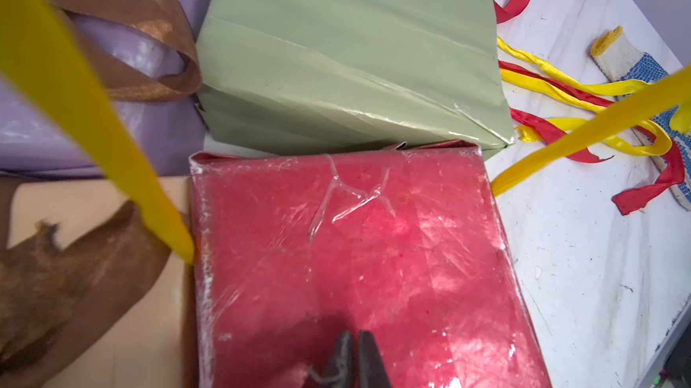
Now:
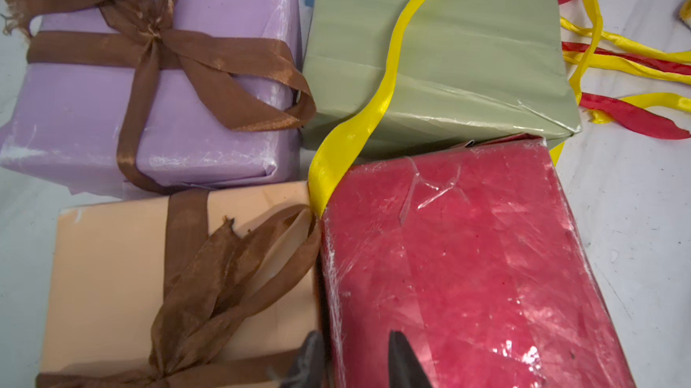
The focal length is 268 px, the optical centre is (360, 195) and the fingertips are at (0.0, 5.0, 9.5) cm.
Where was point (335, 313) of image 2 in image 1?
[205, 367]
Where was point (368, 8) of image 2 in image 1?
out of view
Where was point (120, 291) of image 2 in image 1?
out of view
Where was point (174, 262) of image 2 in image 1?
out of view
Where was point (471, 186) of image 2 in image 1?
[398, 196]
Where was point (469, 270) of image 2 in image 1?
[389, 297]
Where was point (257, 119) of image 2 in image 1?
[105, 83]
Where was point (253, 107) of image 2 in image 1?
[97, 64]
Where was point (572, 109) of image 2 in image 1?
[506, 120]
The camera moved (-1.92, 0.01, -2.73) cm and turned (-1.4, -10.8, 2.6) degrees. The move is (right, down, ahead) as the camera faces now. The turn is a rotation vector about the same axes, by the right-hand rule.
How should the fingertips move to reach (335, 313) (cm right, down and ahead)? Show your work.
Match in image 1: (205, 367)
Lens distortion: small
Corrected for the turn = (205, 367) rotated by (1.4, 10.8, -2.6) degrees = (275, 350)
Parallax in x = 275 − 335 = -60 px
Pixels from centre = 275 − 360 = -85 px
Depth = (focal length × move right − pixels from centre × move ahead) ÷ parallax = (268 × (-1.92) − (-85) × (-2.73)) ÷ (-60) = (-514.56 − 232.05) ÷ (-60) = -746.61 ÷ (-60) = 12.4 cm
Right of the camera ≈ -1.1 cm
Down from the camera ≈ 5.1 cm
Offset = (right, down, depth) − fingertips = (-1.1, 5.1, 12.4) − (0.0, 5.0, 9.5) = (-1.1, 0.1, 2.9) cm
Would the fingertips close on that exact spot? no
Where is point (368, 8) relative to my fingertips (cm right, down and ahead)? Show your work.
Match in image 1: out of view, so can't triangulate
Depth ≈ 17.8 cm
Right of the camera ≈ 0.6 cm
Down from the camera ≈ -11.6 cm
Offset = (right, down, depth) − fingertips = (0.6, -11.6, 17.8) − (0.0, 5.0, 9.5) = (0.6, -16.6, 8.3) cm
Would the fingertips close on that exact spot? no
